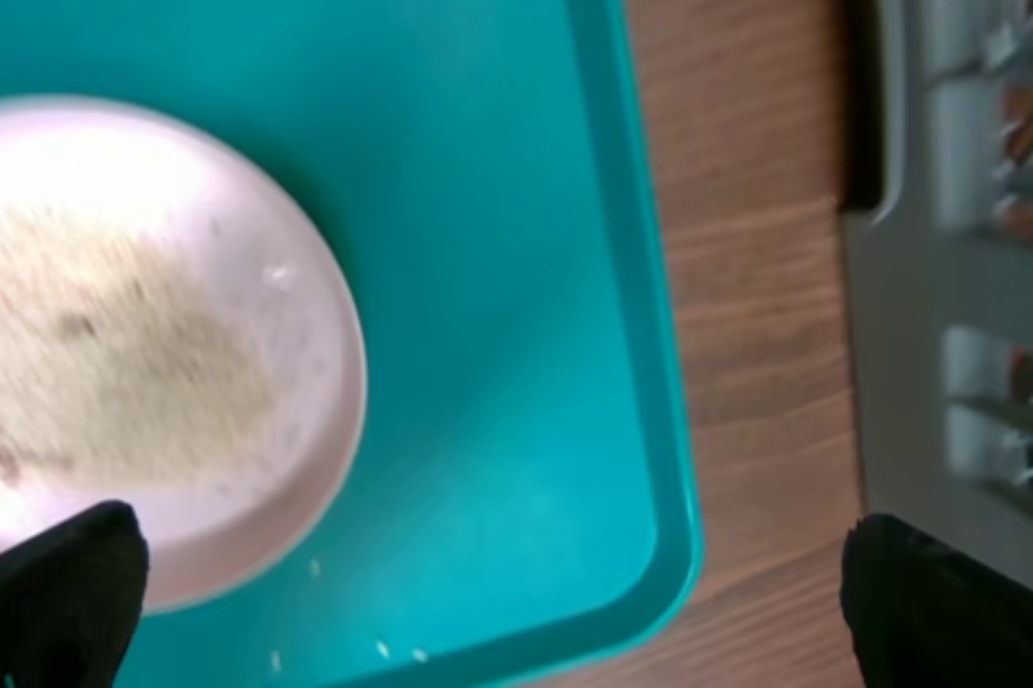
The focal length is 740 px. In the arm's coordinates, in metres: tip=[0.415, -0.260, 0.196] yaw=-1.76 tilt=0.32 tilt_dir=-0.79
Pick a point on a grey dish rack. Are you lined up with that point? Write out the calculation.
Grey dish rack: at (1029, 240)
Spot straight below the gripper: (406, 274)
Offset right in the image ≈ 0.189 m
Offset up in the image ≈ 0.022 m
Image right, in the arm's axes = (cos(yaw), sin(yaw)) = (cos(-1.76), sin(-1.76)) = (-0.188, -0.982)
Image up, in the arm's axes = (-sin(yaw), cos(yaw)) = (0.982, -0.188)
Move = offset right · image right + offset up · image up = 0.189 · (-0.188, -0.982) + 0.022 · (0.982, -0.188) = (-0.014, -0.190) m
Goal = tip + move = (0.415, -0.260) + (-0.014, -0.190) = (0.401, -0.450) m
Length of the move = √((-0.014)² + (-0.190)²) = 0.191 m
Lined up (within 0.02 m)? 0.191 ≥ 0.02, so no
